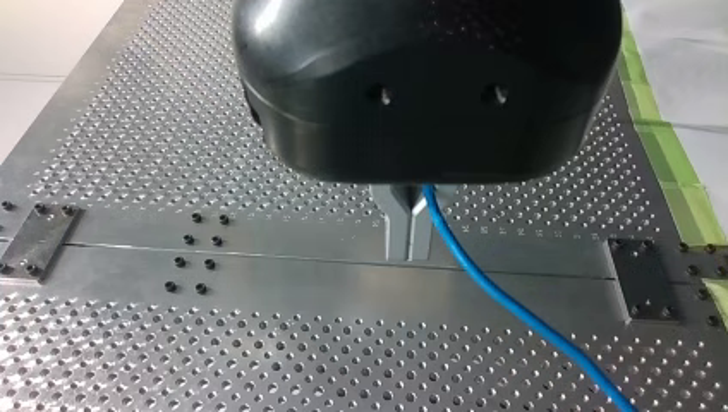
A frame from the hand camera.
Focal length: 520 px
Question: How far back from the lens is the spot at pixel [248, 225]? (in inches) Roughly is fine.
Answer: 22 inches.

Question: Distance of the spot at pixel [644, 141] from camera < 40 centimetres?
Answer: No.

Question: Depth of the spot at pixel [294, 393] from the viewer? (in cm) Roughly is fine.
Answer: 45 centimetres.

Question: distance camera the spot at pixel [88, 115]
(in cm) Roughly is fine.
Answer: 69 centimetres.

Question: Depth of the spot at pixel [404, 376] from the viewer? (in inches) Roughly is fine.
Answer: 18 inches.

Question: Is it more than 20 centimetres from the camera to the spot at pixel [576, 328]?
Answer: Yes.

